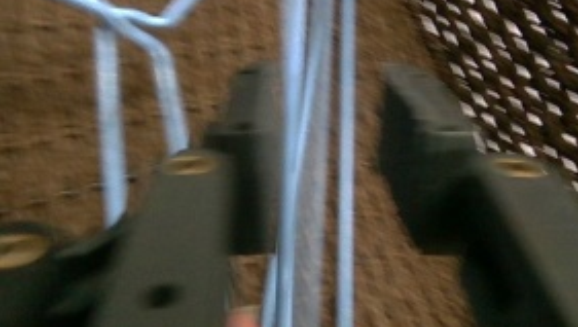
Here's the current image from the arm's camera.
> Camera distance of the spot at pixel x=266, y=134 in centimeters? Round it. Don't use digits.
Eight centimetres
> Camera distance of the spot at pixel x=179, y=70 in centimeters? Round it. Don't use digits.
Twenty-one centimetres
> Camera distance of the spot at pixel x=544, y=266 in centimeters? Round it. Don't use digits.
Five centimetres
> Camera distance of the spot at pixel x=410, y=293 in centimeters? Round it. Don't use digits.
Twenty-one centimetres
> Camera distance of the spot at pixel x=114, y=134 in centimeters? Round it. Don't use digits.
Nineteen centimetres
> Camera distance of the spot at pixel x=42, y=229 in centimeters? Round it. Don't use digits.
Seven centimetres
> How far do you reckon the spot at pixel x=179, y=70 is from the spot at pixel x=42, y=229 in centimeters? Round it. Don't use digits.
Fifteen centimetres
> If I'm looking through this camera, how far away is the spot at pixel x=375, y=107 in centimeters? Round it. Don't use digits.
Twenty-four centimetres
